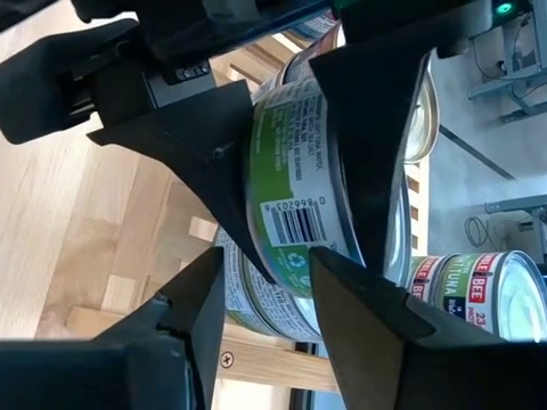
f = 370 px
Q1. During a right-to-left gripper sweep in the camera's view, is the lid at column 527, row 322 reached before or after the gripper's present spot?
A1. before

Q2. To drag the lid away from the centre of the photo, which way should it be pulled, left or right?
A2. right

